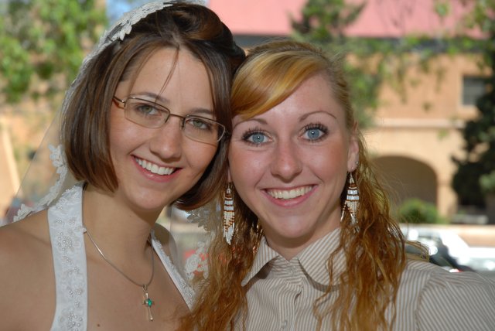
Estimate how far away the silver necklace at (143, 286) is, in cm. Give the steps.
Edge pixels: (83, 225), (153, 320)
True size ≈ 13.5 cm
Size in pixels = √((153 - 83)² + (320 - 225)²) = 118 px
Focal length ≈ 1150 px
Depth = focal length · true size / size in pixels = 1150 · 13.5 / 118 = 131.6 cm
